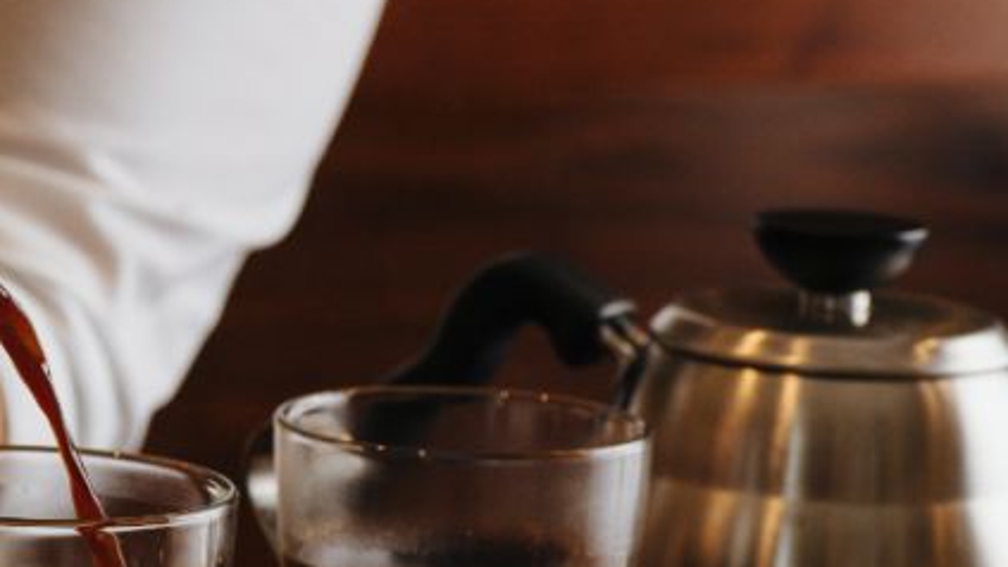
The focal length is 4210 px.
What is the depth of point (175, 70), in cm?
108.1
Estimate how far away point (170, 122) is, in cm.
108.8
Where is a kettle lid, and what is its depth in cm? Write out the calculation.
Pixel: (835, 306)
Opposite edges: (663, 310), (1004, 327)
Size in the image = √((1004 − 663)² + (327 − 310)²) = 341 px
Physical size ≈ 7.6 cm
Depth = focal length × physical size ÷ size in the image = 4210 × 7.6 ÷ 341 = 93.8 cm
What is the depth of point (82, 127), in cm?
107.4
